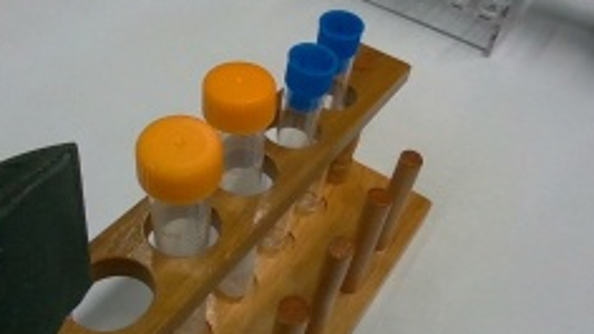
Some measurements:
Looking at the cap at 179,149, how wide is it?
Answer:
It's about 20 millimeters across.
